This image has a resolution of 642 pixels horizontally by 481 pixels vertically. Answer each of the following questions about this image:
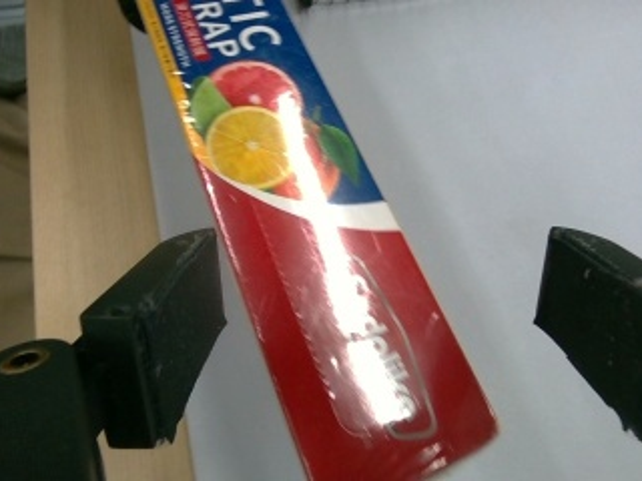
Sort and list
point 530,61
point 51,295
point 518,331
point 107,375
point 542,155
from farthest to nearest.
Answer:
point 530,61 > point 542,155 > point 51,295 > point 518,331 > point 107,375

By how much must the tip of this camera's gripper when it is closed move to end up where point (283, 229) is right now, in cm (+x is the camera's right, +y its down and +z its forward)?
(-2.9, -1.0, 2.4)

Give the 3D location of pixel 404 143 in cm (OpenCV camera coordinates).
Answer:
(5.5, -6.4, 28.4)

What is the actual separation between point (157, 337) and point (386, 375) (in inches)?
2.78

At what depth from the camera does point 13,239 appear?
0.279m

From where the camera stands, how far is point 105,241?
27.0cm

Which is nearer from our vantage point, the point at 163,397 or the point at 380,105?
the point at 163,397

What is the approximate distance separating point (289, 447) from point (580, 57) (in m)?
0.340

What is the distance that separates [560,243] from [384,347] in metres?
0.058

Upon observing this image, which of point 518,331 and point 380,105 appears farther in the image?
point 380,105

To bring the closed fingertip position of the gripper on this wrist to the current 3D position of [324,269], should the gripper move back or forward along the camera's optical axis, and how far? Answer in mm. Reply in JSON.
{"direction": "forward", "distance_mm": 20}

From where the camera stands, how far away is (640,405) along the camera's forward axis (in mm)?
68

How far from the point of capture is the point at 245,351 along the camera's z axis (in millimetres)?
231

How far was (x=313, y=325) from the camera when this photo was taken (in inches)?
4.97

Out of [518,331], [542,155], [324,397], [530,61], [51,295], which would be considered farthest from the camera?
[530,61]

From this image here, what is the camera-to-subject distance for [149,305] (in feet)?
0.230

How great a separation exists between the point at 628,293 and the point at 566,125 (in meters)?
0.268

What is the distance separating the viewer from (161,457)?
0.224 meters

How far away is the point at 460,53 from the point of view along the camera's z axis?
318 mm

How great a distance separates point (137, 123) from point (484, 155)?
9.22 inches

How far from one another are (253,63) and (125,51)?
0.226m

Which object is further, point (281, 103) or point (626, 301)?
point (281, 103)

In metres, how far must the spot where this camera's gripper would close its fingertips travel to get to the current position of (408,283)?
0.022

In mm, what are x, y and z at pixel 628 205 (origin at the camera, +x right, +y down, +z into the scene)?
(200, -23, 266)

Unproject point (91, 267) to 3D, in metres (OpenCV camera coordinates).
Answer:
(-0.133, 0.016, 0.264)

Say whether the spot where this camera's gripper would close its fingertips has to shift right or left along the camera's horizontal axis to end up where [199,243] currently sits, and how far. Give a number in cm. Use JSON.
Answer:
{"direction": "left", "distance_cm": 4.3}

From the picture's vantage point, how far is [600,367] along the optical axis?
77 mm
